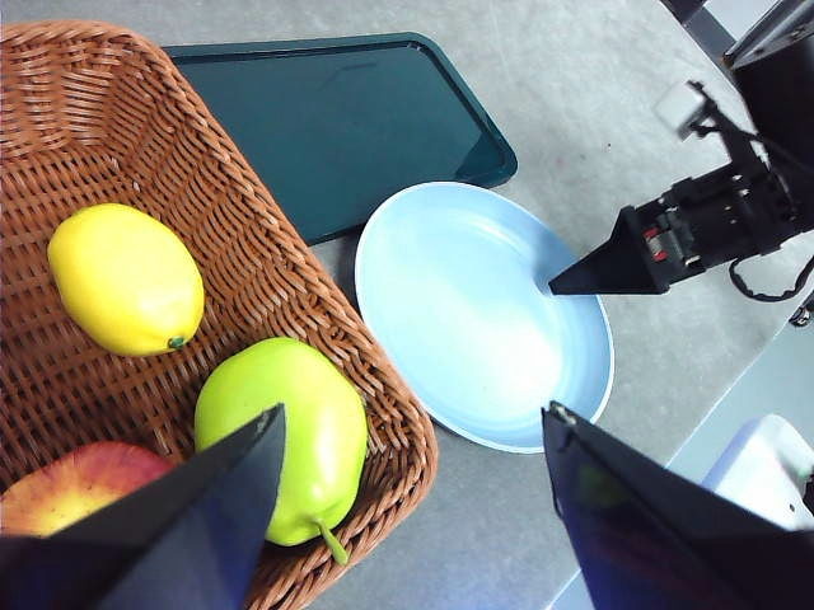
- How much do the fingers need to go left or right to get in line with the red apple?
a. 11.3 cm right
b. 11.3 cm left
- b
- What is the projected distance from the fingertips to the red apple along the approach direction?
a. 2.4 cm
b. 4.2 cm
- b
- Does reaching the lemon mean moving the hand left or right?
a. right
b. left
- b
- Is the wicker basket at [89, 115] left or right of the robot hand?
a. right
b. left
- b
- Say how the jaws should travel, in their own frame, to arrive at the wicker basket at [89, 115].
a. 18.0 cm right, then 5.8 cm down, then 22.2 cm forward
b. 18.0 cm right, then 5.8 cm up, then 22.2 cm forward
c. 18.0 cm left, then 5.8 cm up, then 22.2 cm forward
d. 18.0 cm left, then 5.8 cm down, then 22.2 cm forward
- c
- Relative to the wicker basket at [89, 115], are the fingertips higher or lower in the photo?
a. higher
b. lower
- b
